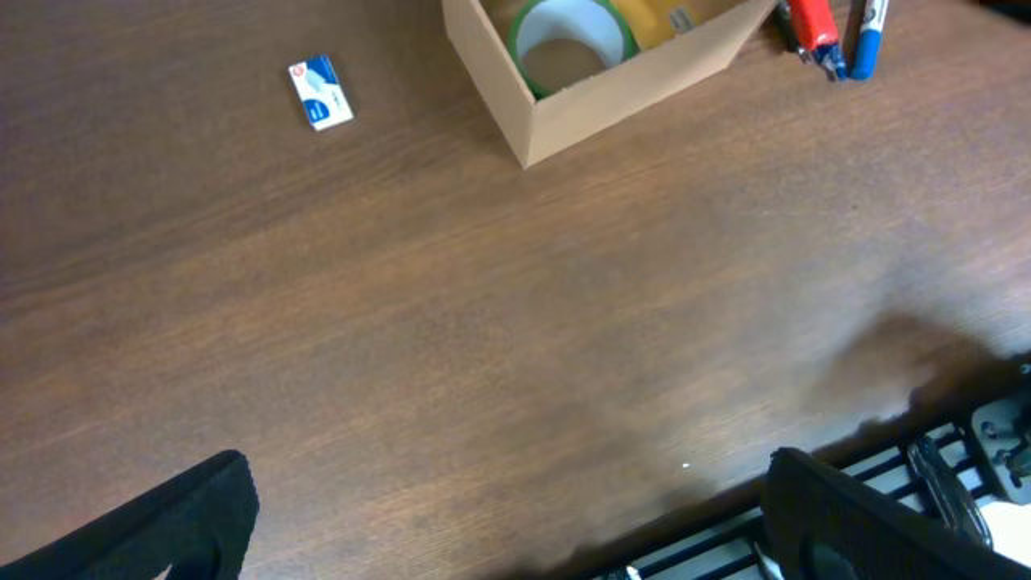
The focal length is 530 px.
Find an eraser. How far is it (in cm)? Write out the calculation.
Location: (313, 74)
Edge pixels: (307, 61), (334, 125)
Apparent size = sqrt((334 - 307)^2 + (125 - 61)^2) = 69 px
Real size ≈ 5.4 cm
Distance = focal length * real size / apparent size = 530 * 5.4 / 69 = 41.5 cm
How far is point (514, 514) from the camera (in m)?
0.371
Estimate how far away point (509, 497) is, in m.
0.373
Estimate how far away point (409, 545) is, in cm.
36.6
